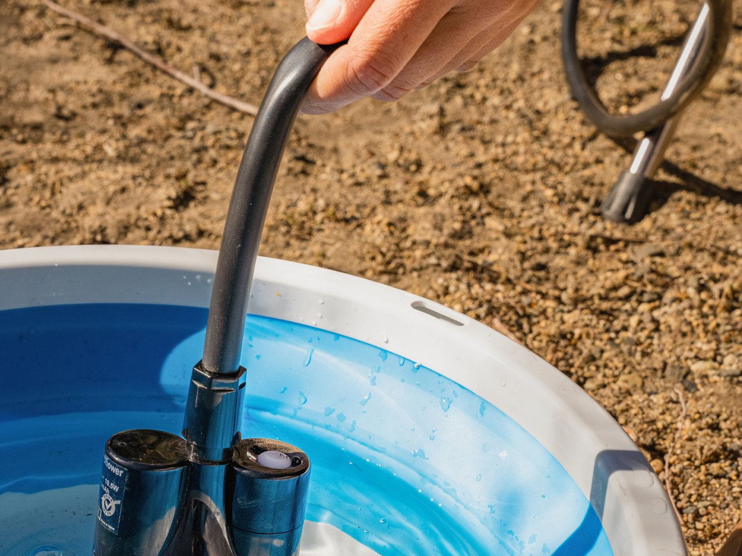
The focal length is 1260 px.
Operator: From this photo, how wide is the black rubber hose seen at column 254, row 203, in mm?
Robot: 13 mm
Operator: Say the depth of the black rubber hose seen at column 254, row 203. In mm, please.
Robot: 444 mm
